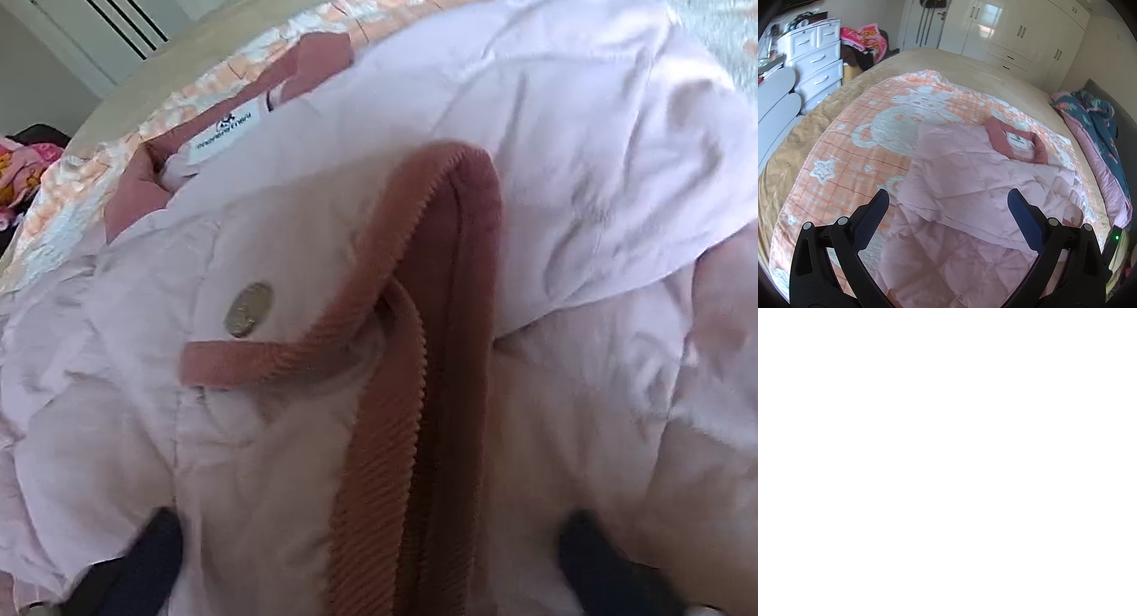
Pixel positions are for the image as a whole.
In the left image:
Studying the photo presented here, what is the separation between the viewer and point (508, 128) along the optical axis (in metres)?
0.152

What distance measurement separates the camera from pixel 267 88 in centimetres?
36.0

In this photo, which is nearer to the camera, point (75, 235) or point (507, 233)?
point (507, 233)

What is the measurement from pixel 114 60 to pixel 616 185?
3390mm

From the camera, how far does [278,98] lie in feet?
1.114

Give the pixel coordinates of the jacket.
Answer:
(658, 240)

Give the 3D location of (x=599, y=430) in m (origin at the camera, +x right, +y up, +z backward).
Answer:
(0.056, -0.029, -0.113)

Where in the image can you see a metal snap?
(249, 320)

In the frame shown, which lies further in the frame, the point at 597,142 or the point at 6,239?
the point at 6,239

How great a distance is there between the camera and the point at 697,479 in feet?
0.302

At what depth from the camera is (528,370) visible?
0.430 ft

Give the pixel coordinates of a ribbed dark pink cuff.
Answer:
(417, 417)

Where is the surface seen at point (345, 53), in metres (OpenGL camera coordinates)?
(-0.021, 0.171, -0.299)

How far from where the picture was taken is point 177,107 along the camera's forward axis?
519mm

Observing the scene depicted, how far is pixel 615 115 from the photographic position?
13.5cm

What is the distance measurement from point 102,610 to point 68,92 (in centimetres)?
336.5

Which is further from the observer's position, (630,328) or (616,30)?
(616,30)

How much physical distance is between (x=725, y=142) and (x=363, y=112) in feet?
0.456

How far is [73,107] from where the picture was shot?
8.028 ft

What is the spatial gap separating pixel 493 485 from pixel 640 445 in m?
0.039
